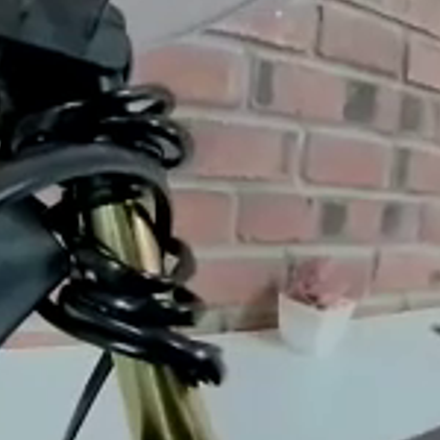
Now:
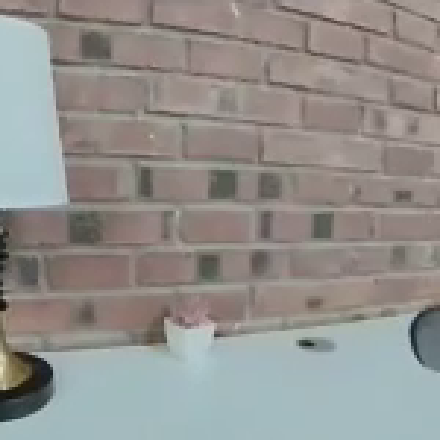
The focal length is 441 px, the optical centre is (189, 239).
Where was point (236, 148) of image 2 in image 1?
[379, 53]
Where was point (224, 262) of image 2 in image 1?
[351, 215]
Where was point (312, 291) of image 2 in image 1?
[436, 262]
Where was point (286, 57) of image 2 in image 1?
out of view
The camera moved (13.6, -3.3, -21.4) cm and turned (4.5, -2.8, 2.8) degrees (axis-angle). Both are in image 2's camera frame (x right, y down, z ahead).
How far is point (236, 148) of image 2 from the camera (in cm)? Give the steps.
In image 1: (379, 53)
Lens distortion: too large to triangulate
Depth by eye ≈ 62.4 cm
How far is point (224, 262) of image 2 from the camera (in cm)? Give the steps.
In image 1: (351, 215)
Lens distortion: too large to triangulate
Depth by eye ≈ 64.6 cm
